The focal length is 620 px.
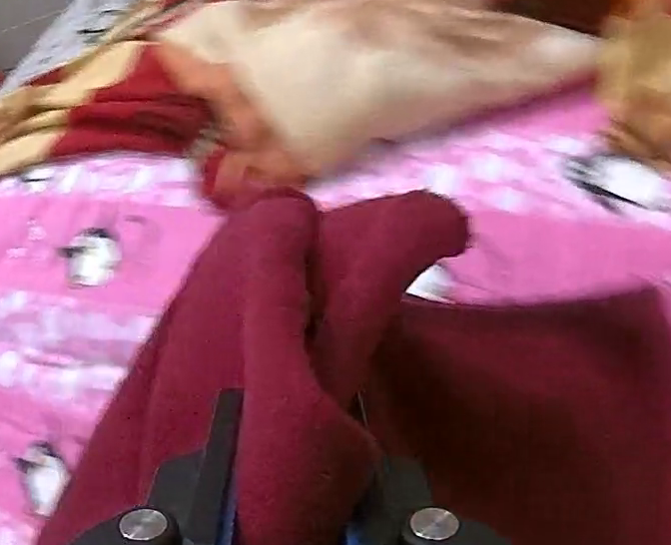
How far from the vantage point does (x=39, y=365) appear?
1.097ft

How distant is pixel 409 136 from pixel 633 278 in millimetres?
138

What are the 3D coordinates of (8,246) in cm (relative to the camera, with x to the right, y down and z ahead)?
(-22.0, -1.7, 37.4)

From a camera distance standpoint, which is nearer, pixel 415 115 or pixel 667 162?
pixel 667 162

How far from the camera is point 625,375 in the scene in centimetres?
20.5

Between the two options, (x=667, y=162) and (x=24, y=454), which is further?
(x=24, y=454)

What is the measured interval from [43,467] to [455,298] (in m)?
0.242

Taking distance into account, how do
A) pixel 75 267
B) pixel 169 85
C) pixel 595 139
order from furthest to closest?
1. pixel 169 85
2. pixel 75 267
3. pixel 595 139

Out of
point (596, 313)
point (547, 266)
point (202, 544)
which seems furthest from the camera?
point (547, 266)

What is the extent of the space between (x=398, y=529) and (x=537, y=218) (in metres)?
0.208

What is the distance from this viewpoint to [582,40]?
0.307 meters

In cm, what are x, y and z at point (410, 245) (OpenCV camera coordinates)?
(1.6, -0.6, 13.4)

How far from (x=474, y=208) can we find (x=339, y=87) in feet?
0.307

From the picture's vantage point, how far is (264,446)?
85 millimetres

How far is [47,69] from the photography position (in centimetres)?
77.3

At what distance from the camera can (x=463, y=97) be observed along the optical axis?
12.09 inches

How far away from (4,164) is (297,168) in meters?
0.256

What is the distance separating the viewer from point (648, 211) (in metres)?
0.248

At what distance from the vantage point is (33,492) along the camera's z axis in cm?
29.9

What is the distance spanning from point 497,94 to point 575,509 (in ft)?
0.711

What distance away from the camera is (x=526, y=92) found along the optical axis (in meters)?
0.309

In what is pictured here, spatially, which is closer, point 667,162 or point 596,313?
point 596,313

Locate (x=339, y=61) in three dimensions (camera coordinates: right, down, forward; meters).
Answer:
(0.003, -0.110, 0.308)
